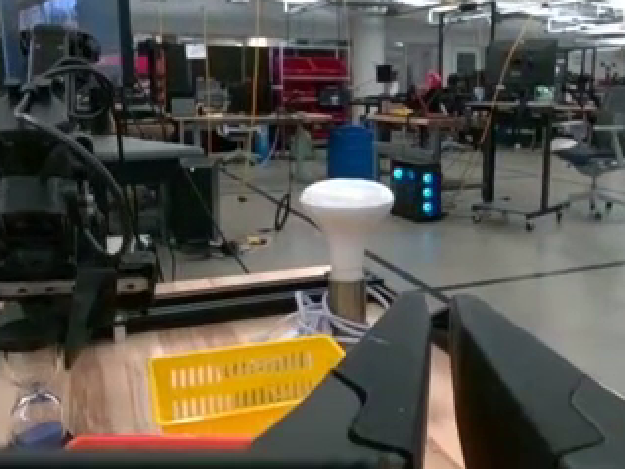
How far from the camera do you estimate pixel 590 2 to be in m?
5.51

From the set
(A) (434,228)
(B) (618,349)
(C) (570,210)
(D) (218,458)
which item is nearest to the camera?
(D) (218,458)

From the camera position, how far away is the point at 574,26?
220.77 inches

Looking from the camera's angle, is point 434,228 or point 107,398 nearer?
point 107,398

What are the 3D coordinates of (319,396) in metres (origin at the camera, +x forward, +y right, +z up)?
(0.070, 0.001, -0.017)

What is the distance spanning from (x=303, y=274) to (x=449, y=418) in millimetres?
400

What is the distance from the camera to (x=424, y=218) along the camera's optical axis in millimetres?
5117

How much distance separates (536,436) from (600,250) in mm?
4615

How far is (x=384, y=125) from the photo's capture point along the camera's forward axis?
216.14 inches

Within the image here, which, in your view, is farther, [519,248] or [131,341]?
[519,248]

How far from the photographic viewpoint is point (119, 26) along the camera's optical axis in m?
1.03

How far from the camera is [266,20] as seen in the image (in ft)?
17.53

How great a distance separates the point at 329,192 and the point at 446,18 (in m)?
5.26

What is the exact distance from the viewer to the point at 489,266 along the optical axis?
3.94 meters

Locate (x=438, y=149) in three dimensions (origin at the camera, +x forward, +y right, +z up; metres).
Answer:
(4.993, 1.000, 0.673)

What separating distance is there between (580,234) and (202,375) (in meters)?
4.64

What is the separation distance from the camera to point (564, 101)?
5.35m

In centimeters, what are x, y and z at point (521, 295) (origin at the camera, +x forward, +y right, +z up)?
(345.9, 115.4, -33.8)

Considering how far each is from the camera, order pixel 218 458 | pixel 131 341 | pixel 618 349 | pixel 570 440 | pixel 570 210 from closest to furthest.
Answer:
pixel 218 458 → pixel 570 440 → pixel 131 341 → pixel 618 349 → pixel 570 210

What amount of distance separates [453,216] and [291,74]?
5.891 ft

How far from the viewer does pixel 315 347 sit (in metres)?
0.56

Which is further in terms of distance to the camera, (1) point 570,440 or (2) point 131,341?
(2) point 131,341

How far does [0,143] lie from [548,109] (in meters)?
5.02
